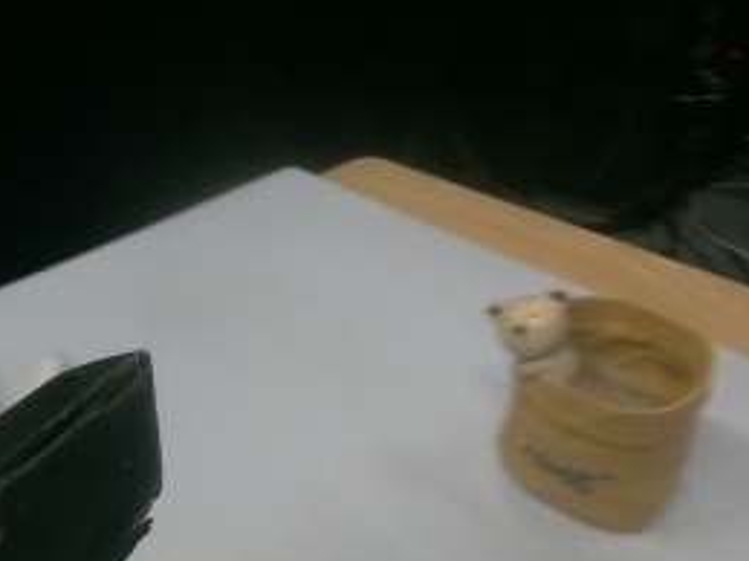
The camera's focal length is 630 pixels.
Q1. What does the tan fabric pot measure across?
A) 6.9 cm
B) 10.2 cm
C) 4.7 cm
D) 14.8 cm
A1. A) 6.9 cm

